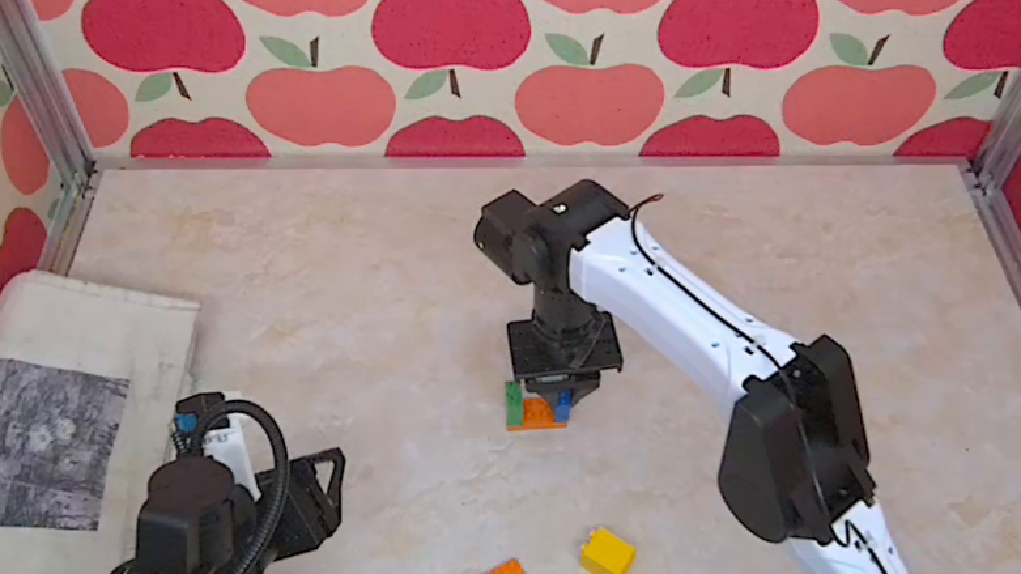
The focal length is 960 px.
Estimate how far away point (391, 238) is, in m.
1.169
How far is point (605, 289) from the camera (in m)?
0.725
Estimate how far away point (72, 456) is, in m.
0.928
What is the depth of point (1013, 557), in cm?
90.2
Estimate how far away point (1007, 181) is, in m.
1.261
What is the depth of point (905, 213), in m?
1.184
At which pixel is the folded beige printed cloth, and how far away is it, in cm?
(50, 421), 92.7 cm
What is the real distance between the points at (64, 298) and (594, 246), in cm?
58.7
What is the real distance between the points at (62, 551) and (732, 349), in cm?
62.5
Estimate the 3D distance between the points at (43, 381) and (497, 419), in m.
0.455
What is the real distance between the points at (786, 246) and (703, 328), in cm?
53.3
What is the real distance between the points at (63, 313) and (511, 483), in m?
0.494
